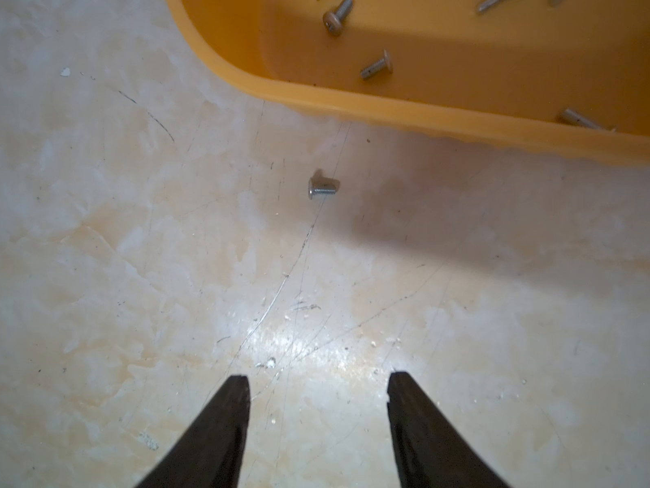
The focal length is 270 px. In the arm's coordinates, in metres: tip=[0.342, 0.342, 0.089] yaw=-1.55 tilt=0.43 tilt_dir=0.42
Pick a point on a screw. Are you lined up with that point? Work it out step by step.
Screw: at (381, 65)
Where the gripper would land: (336, 319)
Error right in the image ≈ 0.023 m
Error up in the image ≈ 0.133 m
Image right, in the arm's axes = (cos(yaw), sin(yaw)) = (cos(-1.55), sin(-1.55)) = (0.021, -1.000)
Image up, in the arm's axes = (-sin(yaw), cos(yaw)) = (1.000, 0.021)
Move = error right × image right + error up × image up = 0.023 × (0.021, -1.000) + 0.133 × (1.000, 0.021) = (0.133, -0.020) m
Goal = tip + move = (0.342, 0.342) + (0.133, -0.020) = (0.475, 0.322) m
Distance to move = √(0.133² + (-0.020)²) = 0.134 m
Lined up (within 0.02 m)? 0.134 ≥ 0.02, so no
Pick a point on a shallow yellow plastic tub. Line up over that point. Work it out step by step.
Shallow yellow plastic tub: at (487, 77)
Where the gripper would land: (336, 319)
Error right in the image ≈ 0.075 m
Error up in the image ≈ 0.124 m
Image right, in the arm's axes = (cos(yaw), sin(yaw)) = (cos(-1.55), sin(-1.55)) = (0.021, -1.000)
Image up, in the arm's axes = (-sin(yaw), cos(yaw)) = (1.000, 0.021)
Move = error right × image right + error up × image up = 0.075 × (0.021, -1.000) + 0.124 × (1.000, 0.021) = (0.126, -0.072) m
Goal = tip + move = (0.342, 0.342) + (0.126, -0.072) = (0.468, 0.270) m
Distance to move = √(0.126² + (-0.072)²) = 0.145 m
Lined up before the move (within 0.02 m)? 0.145 ≥ 0.02, so no
